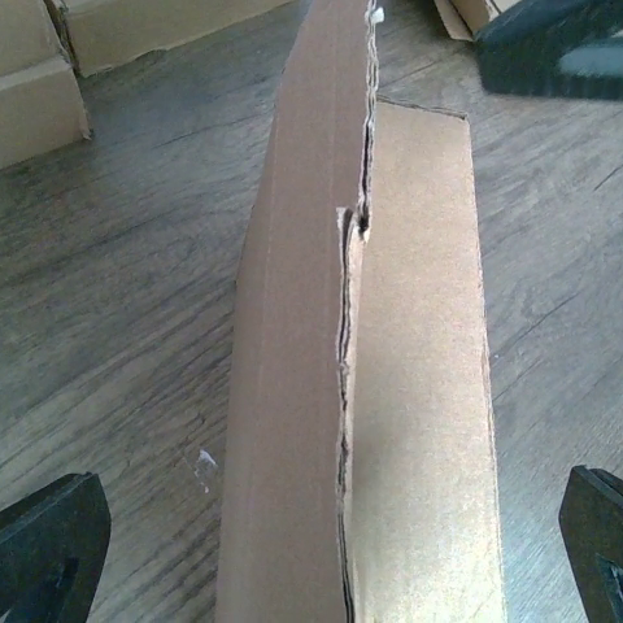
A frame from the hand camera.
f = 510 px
- If the cardboard seen at (107,33) were pushed to the half-formed paper box seen at (388,519), would it move closer to the viewer or farther from the viewer?
- Closer.
- Tell me which way the cardboard seen at (107,33) should move sideways to be centred in the frame.
- Right.
- Imagine someone sliding the half-formed paper box seen at (388,519) over to the cardboard seen at (107,33). Right or left, in the image?
- Left.
- To head to the half-formed paper box seen at (388,519), should the cardboard seen at (107,33) move down or up in the image?
- Down.
